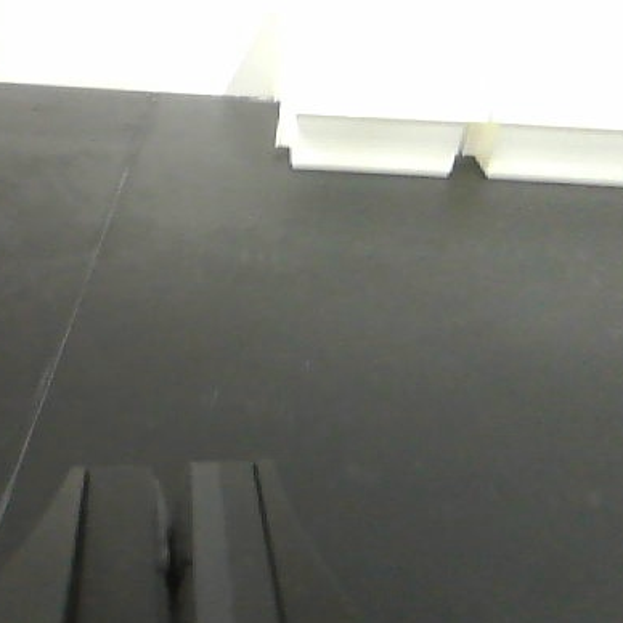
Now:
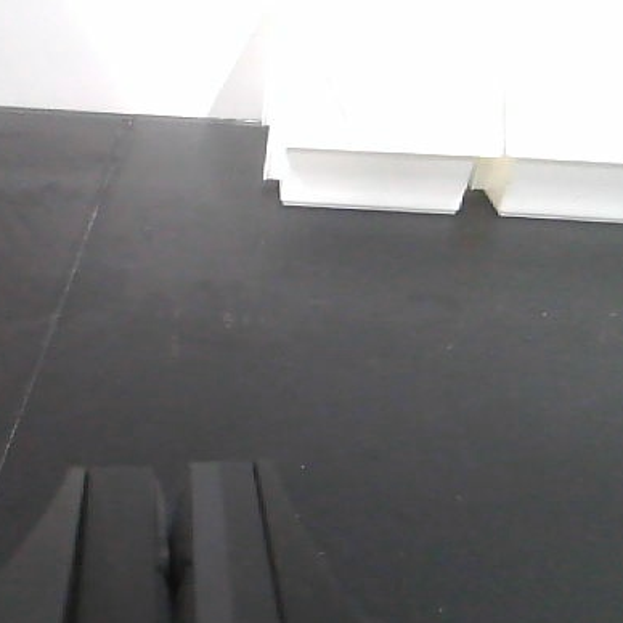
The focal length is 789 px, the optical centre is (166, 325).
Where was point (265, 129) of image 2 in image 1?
[277, 104]
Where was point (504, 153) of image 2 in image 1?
[491, 119]
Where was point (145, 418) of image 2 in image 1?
[172, 329]
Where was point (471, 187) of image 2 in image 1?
[462, 152]
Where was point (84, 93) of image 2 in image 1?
[112, 73]
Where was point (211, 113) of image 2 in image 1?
[227, 91]
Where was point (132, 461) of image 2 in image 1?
[162, 360]
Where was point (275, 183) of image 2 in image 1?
[286, 150]
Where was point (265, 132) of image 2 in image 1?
[277, 107]
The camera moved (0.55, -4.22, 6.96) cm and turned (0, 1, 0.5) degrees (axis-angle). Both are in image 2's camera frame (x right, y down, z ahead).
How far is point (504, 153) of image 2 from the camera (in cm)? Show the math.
Match in image 1: (491, 119)
Lens distortion: small
Without the rotation = (491, 119) rotated by (0, -1, -0.5) degrees = (473, 118)
Parallax in y = 118 - 153 = -35 px
Pixels from centre = 118 - 325 = -207 px
Depth = (focal length * move down - pixels from centre * move ahead) / parallax = (789 * (-4.22) - (-207) * 6.96) / (-35) = (-3329.58 - (-1440.72)) / (-35) = -1888.86 / (-35) = 54.0 cm
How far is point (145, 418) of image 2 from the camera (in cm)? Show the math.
Match in image 1: (172, 329)
Lens distortion: small
Without the rotation = (172, 329) rotated by (0, -1, -0.5) degrees = (158, 329)
Parallax in y = 329 - 418 = -89 px
Pixels from centre = 329 - 325 = 4 px
Depth = (focal length * move down - pixels from centre * move ahead) / parallax = (789 * (-4.22) - 4 * 6.96) / (-89) = (-3329.58 - 27.84) / (-89) = -3357.42 / (-89) = 37.7 cm
